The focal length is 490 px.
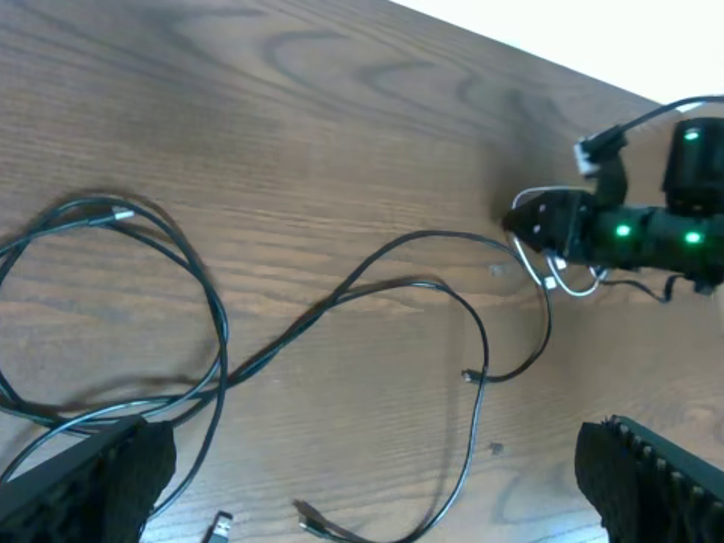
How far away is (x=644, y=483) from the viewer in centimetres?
8.2

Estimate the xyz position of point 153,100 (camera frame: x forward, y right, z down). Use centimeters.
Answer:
(39.4, -16.6, -13.6)

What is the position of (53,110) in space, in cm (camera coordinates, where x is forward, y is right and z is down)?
(35.7, -22.1, -11.5)

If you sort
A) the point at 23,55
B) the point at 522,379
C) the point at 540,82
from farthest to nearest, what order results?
the point at 540,82
the point at 522,379
the point at 23,55

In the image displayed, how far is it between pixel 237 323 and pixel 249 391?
5.5 cm

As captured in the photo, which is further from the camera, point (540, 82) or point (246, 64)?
point (540, 82)

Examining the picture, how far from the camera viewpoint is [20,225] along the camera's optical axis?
33.5cm

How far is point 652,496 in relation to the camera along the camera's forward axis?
80mm

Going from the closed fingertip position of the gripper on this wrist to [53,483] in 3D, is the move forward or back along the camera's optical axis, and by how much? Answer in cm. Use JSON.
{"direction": "back", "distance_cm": 2.4}

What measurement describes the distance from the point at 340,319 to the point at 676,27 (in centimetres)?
60.2

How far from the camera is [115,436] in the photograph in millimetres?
88

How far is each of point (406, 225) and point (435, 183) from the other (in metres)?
0.067

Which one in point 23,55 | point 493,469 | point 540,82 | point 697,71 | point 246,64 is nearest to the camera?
point 23,55

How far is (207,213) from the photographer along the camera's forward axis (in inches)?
15.77

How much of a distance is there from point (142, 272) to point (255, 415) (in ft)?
0.460

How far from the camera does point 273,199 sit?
0.432 meters

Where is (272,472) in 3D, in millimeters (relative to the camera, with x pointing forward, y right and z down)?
(390, -71, 160)

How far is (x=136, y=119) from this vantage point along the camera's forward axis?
386 mm

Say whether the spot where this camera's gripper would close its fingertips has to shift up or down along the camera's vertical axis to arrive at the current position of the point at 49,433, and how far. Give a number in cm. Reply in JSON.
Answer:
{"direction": "down", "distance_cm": 7.0}

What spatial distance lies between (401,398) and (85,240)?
29.5 centimetres

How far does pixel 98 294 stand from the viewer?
35.1cm

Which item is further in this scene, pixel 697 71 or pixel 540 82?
pixel 697 71

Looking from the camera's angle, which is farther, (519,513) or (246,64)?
(519,513)

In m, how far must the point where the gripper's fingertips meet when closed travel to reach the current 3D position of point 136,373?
0.309

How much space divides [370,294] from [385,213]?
86 mm

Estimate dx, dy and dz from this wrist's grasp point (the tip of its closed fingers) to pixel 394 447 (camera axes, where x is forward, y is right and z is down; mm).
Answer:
(354, 28, 128)

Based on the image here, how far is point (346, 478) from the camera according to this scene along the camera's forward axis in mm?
421
